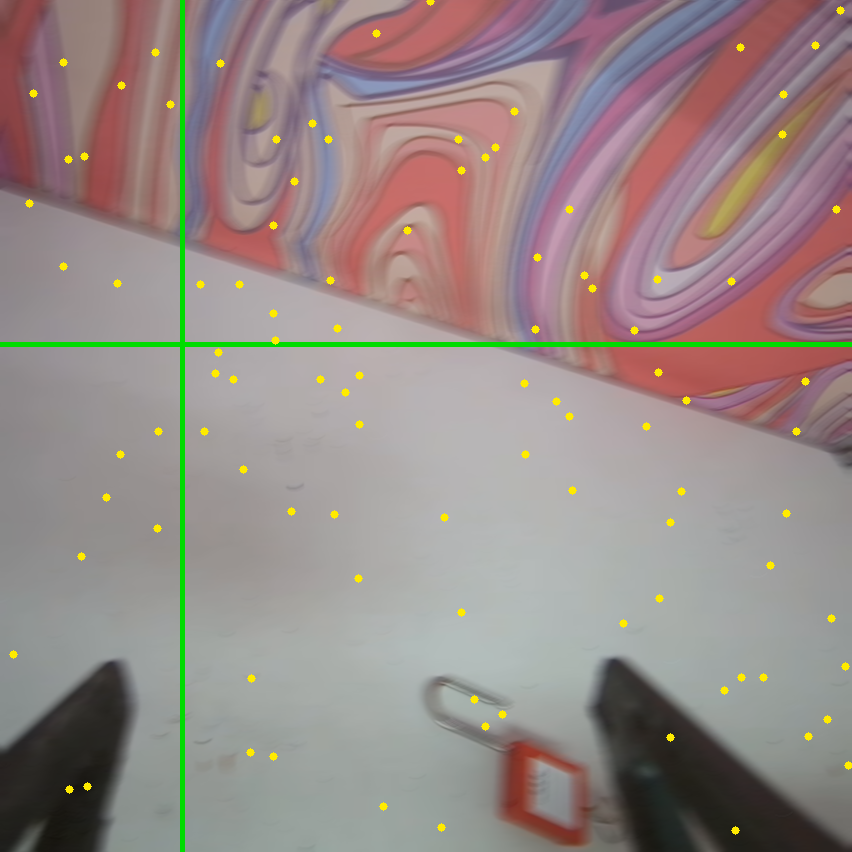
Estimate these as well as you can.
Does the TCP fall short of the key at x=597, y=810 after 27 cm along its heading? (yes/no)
No.
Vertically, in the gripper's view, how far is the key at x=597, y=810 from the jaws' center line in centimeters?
Down: 26.6 cm.
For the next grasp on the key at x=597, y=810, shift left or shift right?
Right.
